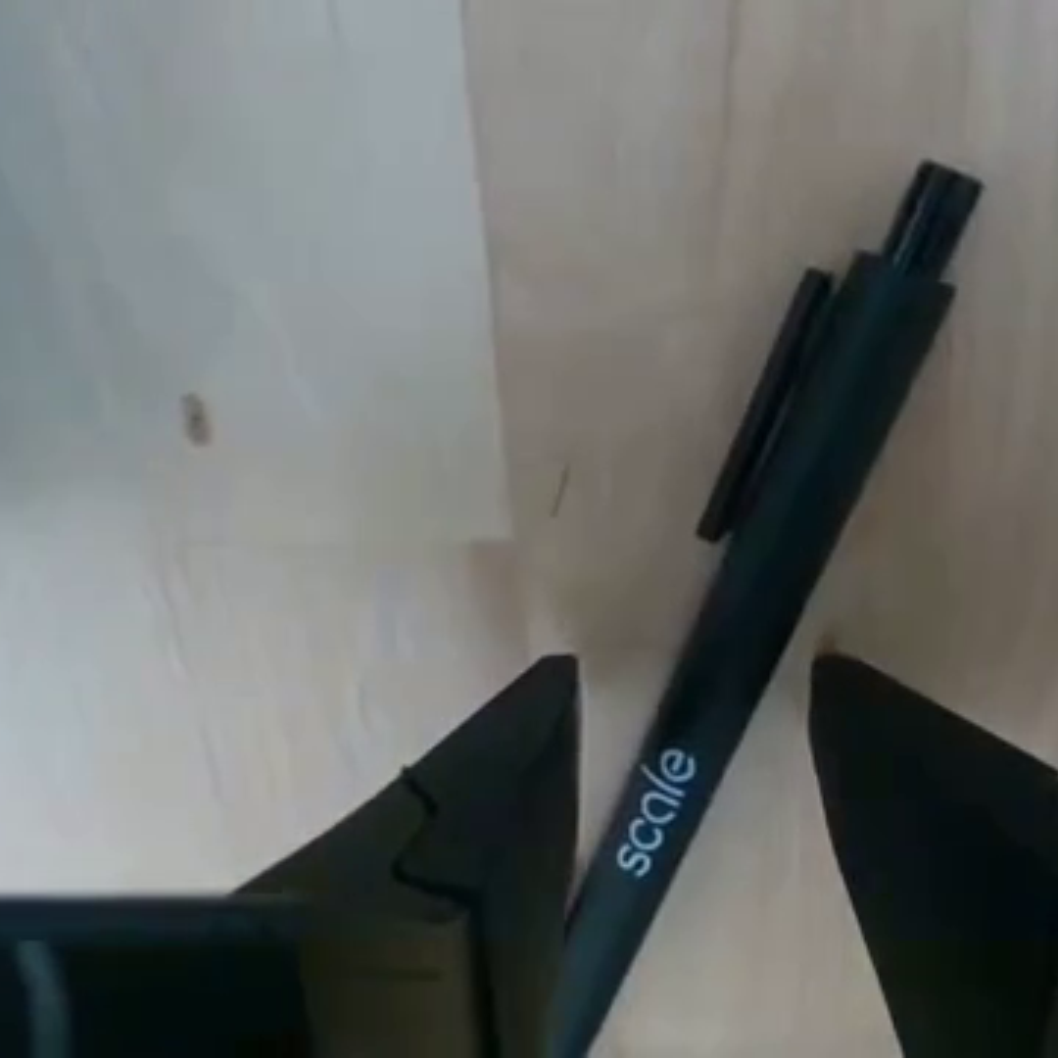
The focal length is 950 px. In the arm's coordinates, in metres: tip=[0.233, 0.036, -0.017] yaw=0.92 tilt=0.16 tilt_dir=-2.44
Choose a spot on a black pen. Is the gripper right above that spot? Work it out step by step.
Black pen: at (774, 559)
Spot straight below the gripper: (706, 703)
Error right in the picture ≈ 0.006 m
Error up in the picture ≈ 0.018 m
Picture right, in the arm's axes = (cos(yaw), sin(yaw)) = (cos(0.92), sin(0.92)) = (0.606, 0.796)
Picture up, in the arm's axes = (-sin(yaw), cos(yaw)) = (-0.796, 0.606)
Move = error right · picture right + error up · picture up = 0.006 · (0.606, 0.796) + 0.018 · (-0.796, 0.606) = (-0.011, 0.016) m
New position = tip + move = (0.233, 0.036) + (-0.011, 0.016) = (0.222, 0.052) m
Distance to move = √((-0.011)² + 0.016²) = 0.019 m
Lined up (within 0.02 m)? 0.019 < 0.02, so yes
